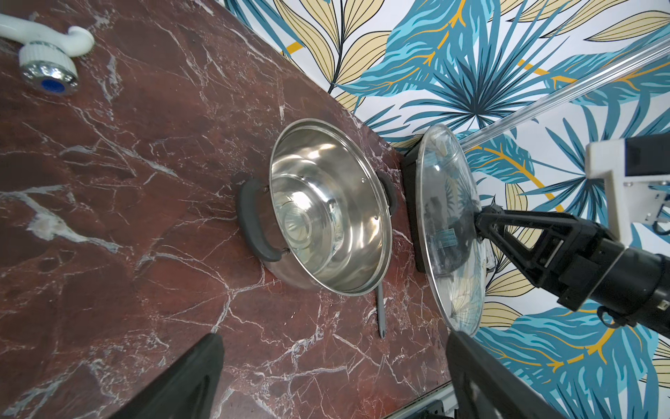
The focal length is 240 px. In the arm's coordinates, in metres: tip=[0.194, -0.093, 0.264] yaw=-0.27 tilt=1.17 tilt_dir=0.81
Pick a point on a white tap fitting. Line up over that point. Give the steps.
White tap fitting: at (68, 44)
Going straight down, the gripper lands at: (158, 340)
Offset right in the image ≈ -0.164 m
Offset up in the image ≈ 0.265 m
Image right, in the arm's axes = (cos(yaw), sin(yaw)) = (cos(-0.27), sin(-0.27)) = (0.964, -0.267)
Image up, in the arm's axes = (-sin(yaw), cos(yaw)) = (0.267, 0.964)
Move = offset right × image right + offset up × image up = -0.164 × (0.964, -0.267) + 0.265 × (0.267, 0.964) = (-0.087, 0.299) m
Target = tip + move = (0.194, -0.093) + (-0.087, 0.299) = (0.107, 0.206) m
Length of the move = √((-0.087)² + 0.299²) = 0.311 m
Lined up before the move (within 0.02 m)? 0.311 ≥ 0.02, so no
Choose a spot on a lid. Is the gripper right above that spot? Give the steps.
Lid: at (447, 198)
Going straight down, the gripper lands at: (158, 340)
Offset right in the image ≈ 0.227 m
Offset up in the image ≈ 0.156 m
Image right, in the arm's axes = (cos(yaw), sin(yaw)) = (cos(-0.27), sin(-0.27)) = (0.964, -0.267)
Image up, in the arm's axes = (-sin(yaw), cos(yaw)) = (0.267, 0.964)
Move = offset right × image right + offset up × image up = 0.227 × (0.964, -0.267) + 0.156 × (0.267, 0.964) = (0.260, 0.090) m
Target = tip + move = (0.194, -0.093) + (0.260, 0.090) = (0.454, -0.003) m
Length of the move = √(0.260² + 0.090²) = 0.275 m
Lined up (within 0.02 m)? 0.275 ≥ 0.02, so no
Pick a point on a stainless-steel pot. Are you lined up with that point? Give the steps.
Stainless-steel pot: at (315, 219)
Going straight down, the gripper lands at: (158, 340)
Offset right in the image ≈ 0.208 m
Offset up in the image ≈ 0.200 m
Image right, in the arm's axes = (cos(yaw), sin(yaw)) = (cos(-0.27), sin(-0.27)) = (0.964, -0.267)
Image up, in the arm's axes = (-sin(yaw), cos(yaw)) = (0.267, 0.964)
Move = offset right × image right + offset up × image up = 0.208 × (0.964, -0.267) + 0.200 × (0.267, 0.964) = (0.254, 0.137) m
Target = tip + move = (0.194, -0.093) + (0.254, 0.137) = (0.448, 0.044) m
Length of the move = √(0.254² + 0.137²) = 0.289 m
Lined up (within 0.02 m)? 0.289 ≥ 0.02, so no
